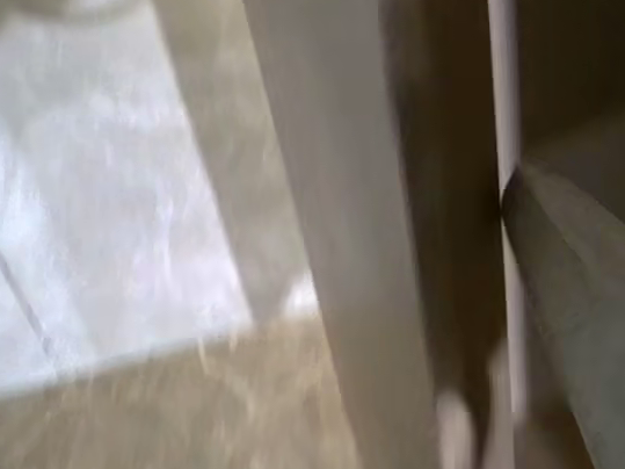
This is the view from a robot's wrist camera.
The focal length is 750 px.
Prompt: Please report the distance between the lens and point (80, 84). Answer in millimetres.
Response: About 478 mm.

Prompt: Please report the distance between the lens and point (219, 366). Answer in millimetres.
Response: About 644 mm.

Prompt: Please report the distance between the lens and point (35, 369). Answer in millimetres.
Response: About 611 mm.

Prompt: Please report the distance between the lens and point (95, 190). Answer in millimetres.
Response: About 525 mm.

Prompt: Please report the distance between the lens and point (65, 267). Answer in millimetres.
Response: About 556 mm.

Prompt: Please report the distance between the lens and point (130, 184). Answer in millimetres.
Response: About 529 mm.

